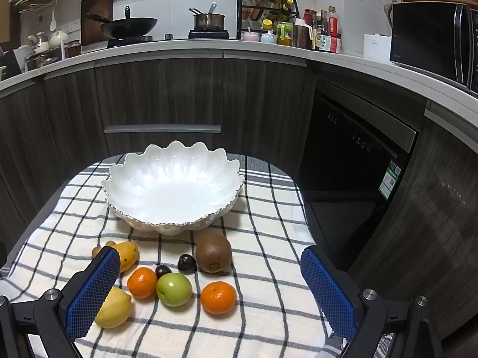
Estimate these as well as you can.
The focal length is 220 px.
**Once the picture is given a quarter turn to the right, is the lemon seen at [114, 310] positioned higher or lower than the kiwi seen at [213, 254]?**
higher

**Printed on a clear overhead transparency and flipped over, which side of the kiwi would the lemon show up on, left or right?**
right

